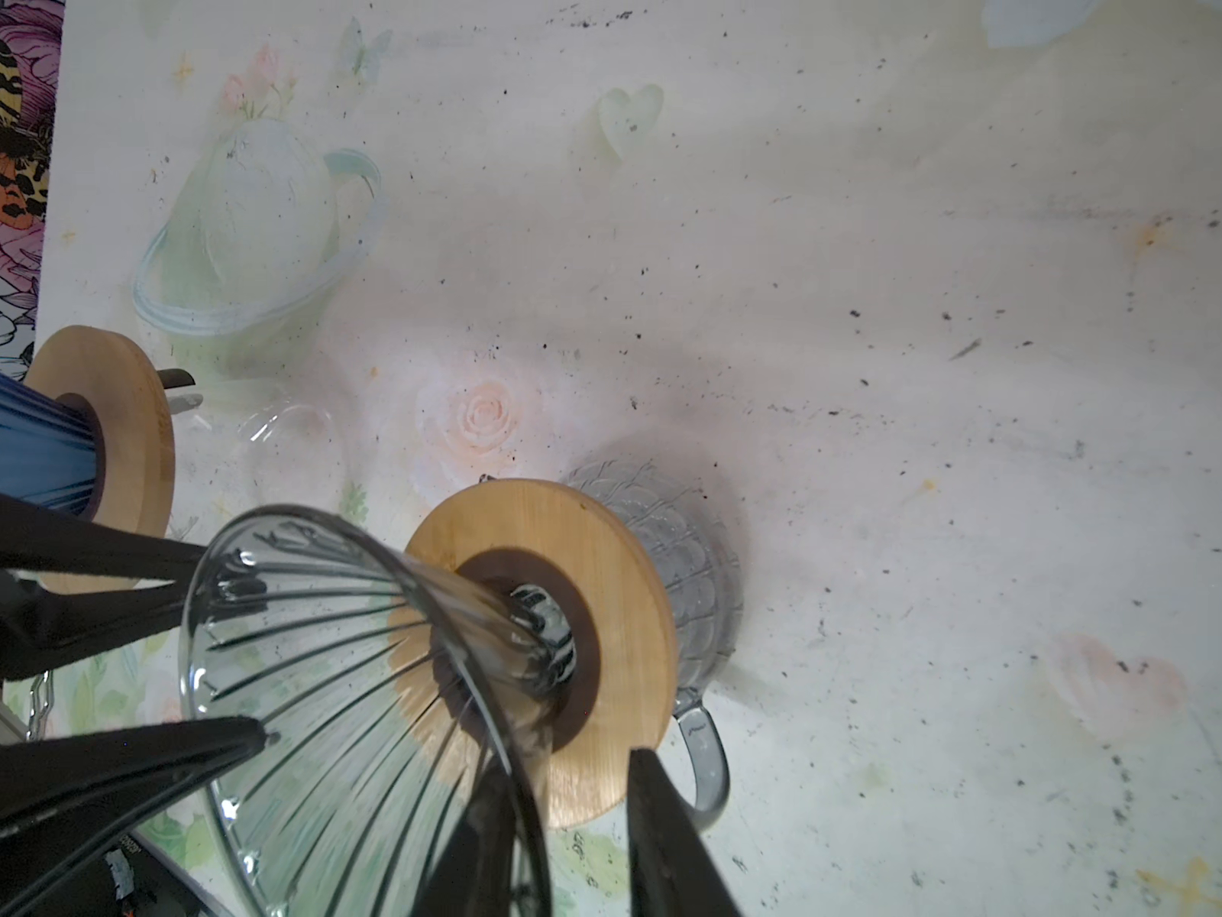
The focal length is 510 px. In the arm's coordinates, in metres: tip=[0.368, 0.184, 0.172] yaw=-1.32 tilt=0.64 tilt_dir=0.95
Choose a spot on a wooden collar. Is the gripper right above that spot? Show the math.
Wooden collar: pixel (614, 571)
Going straight down, the gripper lands at: (646, 682)
Offset right in the picture ≈ -0.010 m
Offset up in the picture ≈ 0.027 m
Picture right, in the arm's axes = (cos(yaw), sin(yaw)) = (cos(-1.32), sin(-1.32)) = (0.248, -0.969)
Picture up, in the arm's axes = (-sin(yaw), cos(yaw)) = (0.969, 0.248)
Move = offset right × picture right + offset up × picture up = -0.010 × (0.248, -0.969) + 0.027 × (0.969, 0.248) = (0.024, 0.016) m
New position = tip + move = (0.368, 0.184) + (0.024, 0.016) = (0.392, 0.200) m
Length of the move = √(0.024² + 0.016²) = 0.029 m
Lined up (within 0.02 m)? 0.029 ≥ 0.02, so no
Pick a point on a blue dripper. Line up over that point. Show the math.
Blue dripper: pixel (11, 429)
Going straight down, the gripper lands at: (646, 682)
Offset right in the picture ≈ -0.240 m
Offset up in the picture ≈ 0.073 m
Picture right, in the arm's axes = (cos(yaw), sin(yaw)) = (cos(-1.32), sin(-1.32)) = (0.248, -0.969)
Picture up, in the arm's axes = (-sin(yaw), cos(yaw)) = (0.969, 0.248)
Move = offset right × picture right + offset up × picture up = -0.240 × (0.248, -0.969) + 0.073 × (0.969, 0.248) = (0.011, 0.251) m
New position = tip + move = (0.368, 0.184) + (0.011, 0.251) = (0.379, 0.435) m
Length of the move = √(0.011² + 0.251²) = 0.251 m
Lined up already (within 0.02 m)? 0.251 ≥ 0.02, so no
